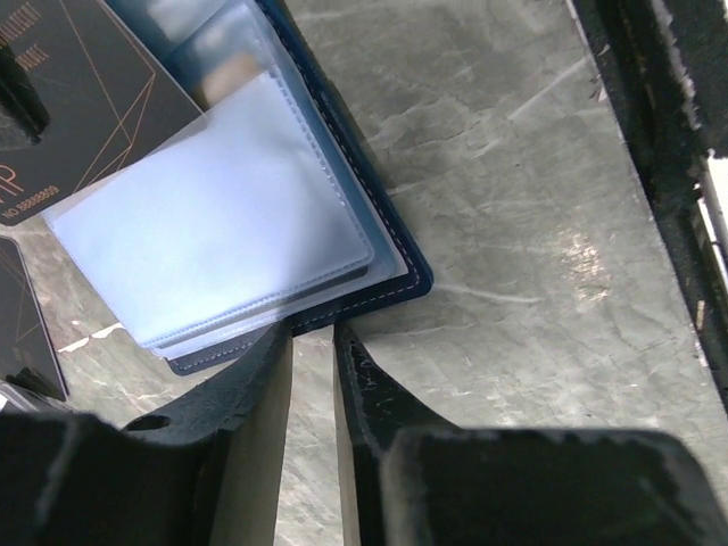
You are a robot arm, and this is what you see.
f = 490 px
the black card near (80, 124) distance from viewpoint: 116 millimeters.
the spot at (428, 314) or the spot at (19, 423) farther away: The spot at (428, 314).
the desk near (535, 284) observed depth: 126 millimeters.
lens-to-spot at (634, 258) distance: 116 millimeters.
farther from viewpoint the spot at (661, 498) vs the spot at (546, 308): The spot at (546, 308).
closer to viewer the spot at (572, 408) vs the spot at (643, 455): The spot at (643, 455).
